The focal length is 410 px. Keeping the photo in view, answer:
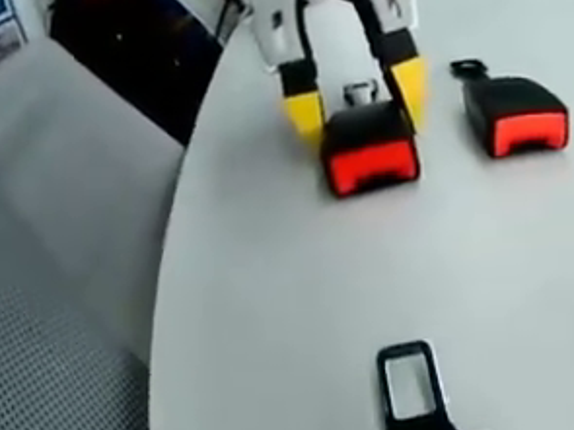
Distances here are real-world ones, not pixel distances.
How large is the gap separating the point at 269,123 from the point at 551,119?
224mm

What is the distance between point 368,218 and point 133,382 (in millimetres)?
166

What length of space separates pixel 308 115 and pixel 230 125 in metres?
0.15

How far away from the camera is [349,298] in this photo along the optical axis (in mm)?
178

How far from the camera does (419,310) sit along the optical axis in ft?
0.52

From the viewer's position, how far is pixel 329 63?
1.375 ft

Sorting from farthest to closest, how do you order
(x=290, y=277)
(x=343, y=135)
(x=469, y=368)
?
(x=343, y=135), (x=290, y=277), (x=469, y=368)

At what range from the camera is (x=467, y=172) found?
213mm

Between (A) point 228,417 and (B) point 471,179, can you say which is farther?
(B) point 471,179

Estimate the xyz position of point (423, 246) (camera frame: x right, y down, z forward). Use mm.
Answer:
(64, 14, 185)

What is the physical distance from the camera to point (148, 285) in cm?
29.5

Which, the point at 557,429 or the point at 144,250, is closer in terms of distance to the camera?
the point at 557,429

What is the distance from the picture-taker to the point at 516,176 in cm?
19.7

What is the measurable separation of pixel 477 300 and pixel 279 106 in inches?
10.70

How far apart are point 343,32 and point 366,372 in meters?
0.47

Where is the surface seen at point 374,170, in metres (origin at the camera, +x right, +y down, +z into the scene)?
(0.046, -0.024, 0.218)

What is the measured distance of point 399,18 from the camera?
22.7 cm

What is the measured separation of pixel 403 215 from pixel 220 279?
0.10m

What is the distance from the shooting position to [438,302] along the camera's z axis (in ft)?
0.52

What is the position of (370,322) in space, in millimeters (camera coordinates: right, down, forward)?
(35, 45, 165)

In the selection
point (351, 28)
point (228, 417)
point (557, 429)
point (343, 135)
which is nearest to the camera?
point (557, 429)

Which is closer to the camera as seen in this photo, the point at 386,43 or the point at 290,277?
the point at 290,277

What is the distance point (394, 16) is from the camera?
0.23m
